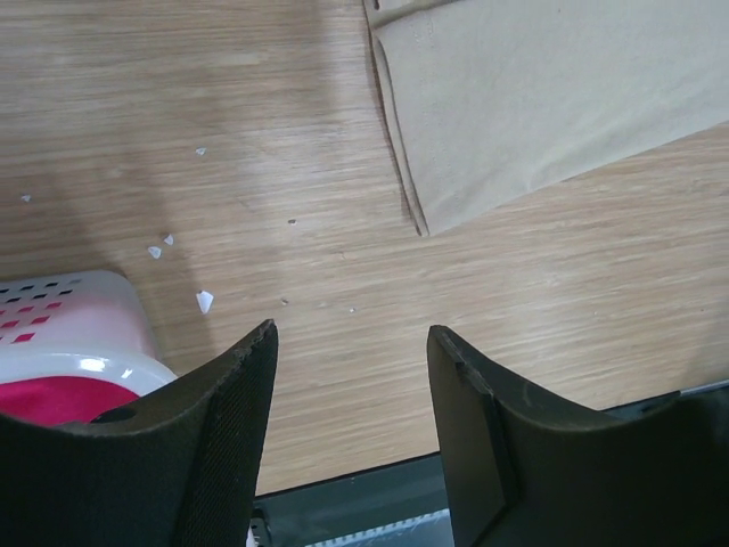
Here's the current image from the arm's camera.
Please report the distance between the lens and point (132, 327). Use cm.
approx. 19.0 cm
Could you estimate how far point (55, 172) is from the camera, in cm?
approx. 20.0 cm
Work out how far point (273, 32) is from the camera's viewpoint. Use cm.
approx. 19.1 cm
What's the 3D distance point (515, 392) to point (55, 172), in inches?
approx. 8.5 in
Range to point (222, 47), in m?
approx. 0.189 m
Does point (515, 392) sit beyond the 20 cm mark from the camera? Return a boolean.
false
